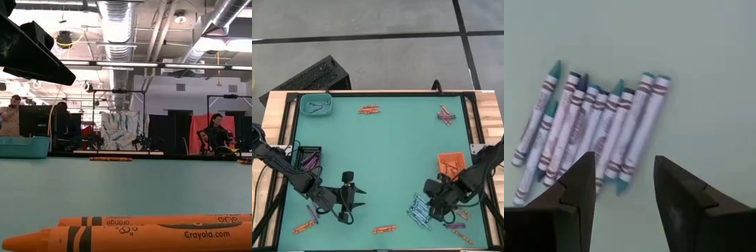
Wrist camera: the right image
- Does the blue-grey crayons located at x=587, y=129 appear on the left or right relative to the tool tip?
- Left.
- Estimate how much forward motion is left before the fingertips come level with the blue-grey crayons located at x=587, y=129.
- About 2.4 inches.
